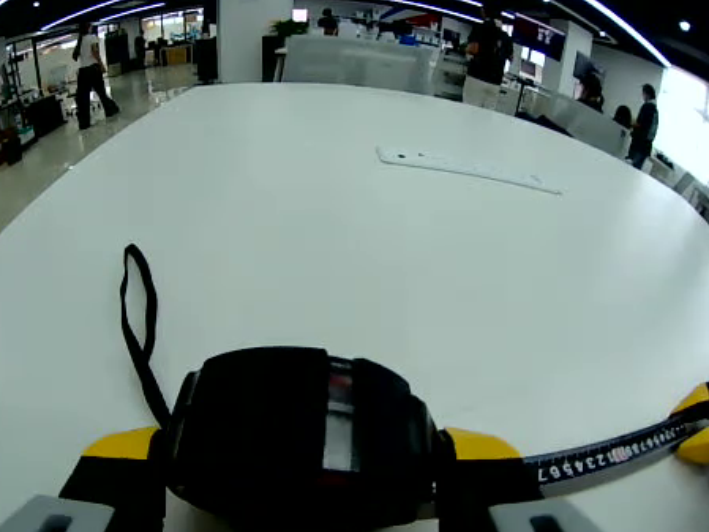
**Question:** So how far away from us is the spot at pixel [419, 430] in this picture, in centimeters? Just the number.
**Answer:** 8.3

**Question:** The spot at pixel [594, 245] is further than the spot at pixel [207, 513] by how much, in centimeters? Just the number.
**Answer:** 23.0

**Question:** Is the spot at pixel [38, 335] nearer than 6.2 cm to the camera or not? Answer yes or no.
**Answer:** no

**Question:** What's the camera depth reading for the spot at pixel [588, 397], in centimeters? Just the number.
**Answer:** 17.0

